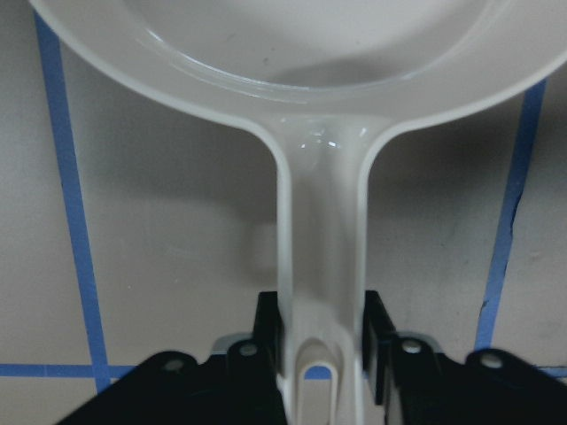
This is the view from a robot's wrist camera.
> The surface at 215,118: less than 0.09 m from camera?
No
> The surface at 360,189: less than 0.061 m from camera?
No
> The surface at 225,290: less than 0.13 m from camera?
No
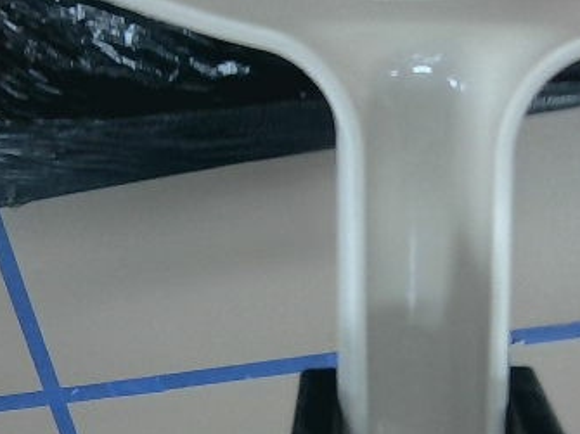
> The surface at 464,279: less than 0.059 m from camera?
No
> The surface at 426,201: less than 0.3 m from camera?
Yes
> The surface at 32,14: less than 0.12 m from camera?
No
